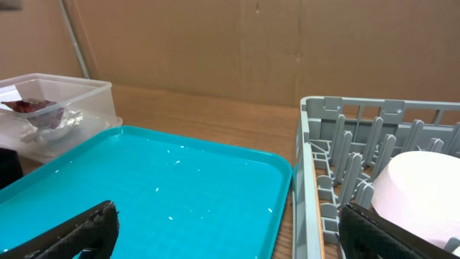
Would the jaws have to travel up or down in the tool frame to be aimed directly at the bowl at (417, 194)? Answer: down
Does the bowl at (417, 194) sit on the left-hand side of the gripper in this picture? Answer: No.
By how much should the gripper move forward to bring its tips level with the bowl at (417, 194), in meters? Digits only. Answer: 0.099
